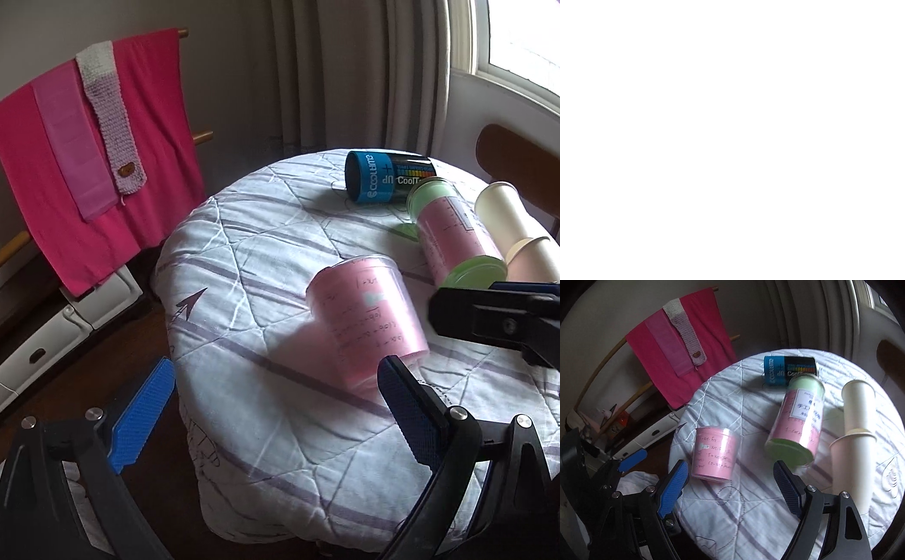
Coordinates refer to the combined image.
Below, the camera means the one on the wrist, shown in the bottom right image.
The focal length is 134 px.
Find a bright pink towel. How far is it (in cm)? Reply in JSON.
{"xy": [711, 334], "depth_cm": 78.2}
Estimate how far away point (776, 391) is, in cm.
26.1
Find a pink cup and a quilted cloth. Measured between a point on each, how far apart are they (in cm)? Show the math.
Pink cup: pixel (714, 453), depth ~ 16.4 cm
Quilted cloth: pixel (750, 506), depth ~ 15.5 cm
Difference in the image plane ~ 8.7 cm
Depth difference = 16.4 - 15.5 = 0.9 cm
Distance = sqrt(difference in the image plane**2 + depth difference**2) = sqrt(8.7**2 + 0.9**2) = 8.7 cm
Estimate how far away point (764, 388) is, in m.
0.277
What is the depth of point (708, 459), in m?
0.162
